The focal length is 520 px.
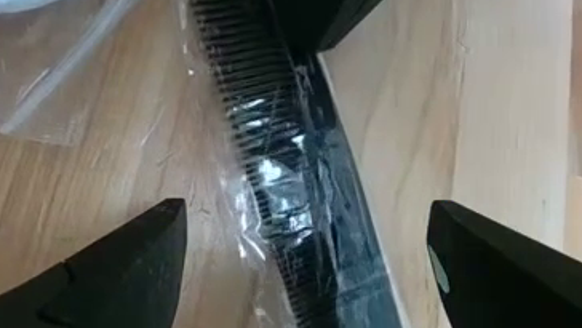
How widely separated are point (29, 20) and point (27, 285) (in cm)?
7.2

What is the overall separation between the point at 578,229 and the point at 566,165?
0.020 m

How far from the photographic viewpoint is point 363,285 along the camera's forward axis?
5.42 inches

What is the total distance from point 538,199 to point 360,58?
72mm

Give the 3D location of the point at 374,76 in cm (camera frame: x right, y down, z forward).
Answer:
(2.4, -2.5, 14.9)

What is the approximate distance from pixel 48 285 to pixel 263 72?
0.082m

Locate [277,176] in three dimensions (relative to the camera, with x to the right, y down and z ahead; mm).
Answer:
(-4, 3, 132)

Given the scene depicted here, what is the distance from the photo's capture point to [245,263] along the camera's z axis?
0.413 ft

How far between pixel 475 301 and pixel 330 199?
0.175 ft

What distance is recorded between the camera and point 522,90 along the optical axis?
0.171 meters

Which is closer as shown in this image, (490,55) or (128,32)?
(128,32)

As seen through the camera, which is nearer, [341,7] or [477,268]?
[477,268]

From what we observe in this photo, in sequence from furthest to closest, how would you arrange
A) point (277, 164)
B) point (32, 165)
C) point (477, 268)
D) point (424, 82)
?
point (424, 82) → point (277, 164) → point (32, 165) → point (477, 268)

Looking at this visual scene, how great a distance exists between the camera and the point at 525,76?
0.173 metres

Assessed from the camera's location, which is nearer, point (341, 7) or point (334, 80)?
point (341, 7)

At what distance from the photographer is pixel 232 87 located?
0.428 feet

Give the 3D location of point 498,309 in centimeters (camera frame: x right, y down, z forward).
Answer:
(3.2, 2.2, 8.4)

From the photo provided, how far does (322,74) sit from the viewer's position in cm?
14.0

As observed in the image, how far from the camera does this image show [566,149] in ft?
0.574

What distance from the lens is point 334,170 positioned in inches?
5.47

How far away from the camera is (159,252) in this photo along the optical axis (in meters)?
0.085

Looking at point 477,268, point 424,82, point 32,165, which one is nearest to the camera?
point 477,268
